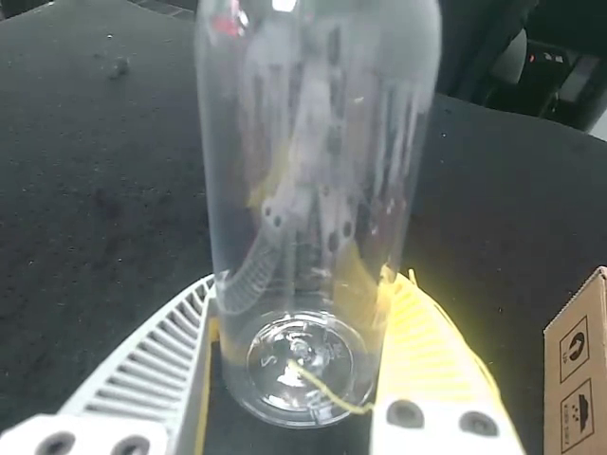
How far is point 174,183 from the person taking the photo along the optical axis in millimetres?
311

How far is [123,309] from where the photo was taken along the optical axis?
9.01 inches

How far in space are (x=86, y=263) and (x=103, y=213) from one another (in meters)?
0.044

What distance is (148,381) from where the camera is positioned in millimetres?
86

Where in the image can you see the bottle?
(313,190)

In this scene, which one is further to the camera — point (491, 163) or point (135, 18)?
point (135, 18)

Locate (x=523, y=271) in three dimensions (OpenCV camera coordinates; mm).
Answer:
(143, 31, 269)

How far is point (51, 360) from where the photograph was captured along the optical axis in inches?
8.08

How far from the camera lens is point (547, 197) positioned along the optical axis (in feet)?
1.071

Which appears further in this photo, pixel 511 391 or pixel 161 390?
pixel 511 391

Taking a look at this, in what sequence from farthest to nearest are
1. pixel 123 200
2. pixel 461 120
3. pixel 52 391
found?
pixel 461 120, pixel 123 200, pixel 52 391

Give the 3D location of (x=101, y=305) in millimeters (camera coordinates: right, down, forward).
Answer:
(-102, 45, 230)

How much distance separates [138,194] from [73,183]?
48 mm

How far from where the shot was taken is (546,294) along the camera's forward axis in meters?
0.257

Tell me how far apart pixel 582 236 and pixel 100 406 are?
32.0cm

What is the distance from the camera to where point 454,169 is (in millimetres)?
346

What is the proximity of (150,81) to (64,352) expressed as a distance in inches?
11.57

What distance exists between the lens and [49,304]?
22.9 cm

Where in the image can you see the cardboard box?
(579,370)
